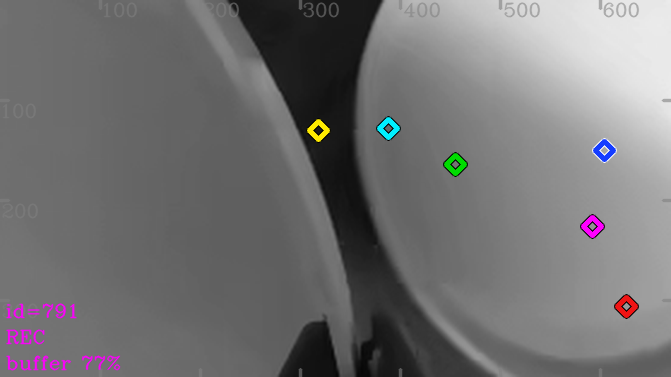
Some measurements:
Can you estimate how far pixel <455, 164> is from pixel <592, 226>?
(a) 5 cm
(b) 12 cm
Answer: (a)
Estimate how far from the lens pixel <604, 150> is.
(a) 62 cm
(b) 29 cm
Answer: (b)
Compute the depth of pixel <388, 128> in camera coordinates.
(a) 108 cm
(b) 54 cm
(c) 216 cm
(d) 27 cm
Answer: (d)
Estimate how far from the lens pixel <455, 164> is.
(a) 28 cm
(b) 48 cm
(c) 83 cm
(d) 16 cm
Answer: (a)
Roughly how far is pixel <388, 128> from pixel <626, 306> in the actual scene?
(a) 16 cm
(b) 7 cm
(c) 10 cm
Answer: (c)
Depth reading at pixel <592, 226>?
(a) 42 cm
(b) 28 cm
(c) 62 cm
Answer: (b)
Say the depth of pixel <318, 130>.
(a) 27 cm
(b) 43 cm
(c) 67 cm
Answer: (a)
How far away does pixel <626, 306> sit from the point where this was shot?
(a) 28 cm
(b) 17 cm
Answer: (a)
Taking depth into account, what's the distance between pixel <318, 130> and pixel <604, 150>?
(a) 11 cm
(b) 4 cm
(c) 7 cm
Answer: (a)
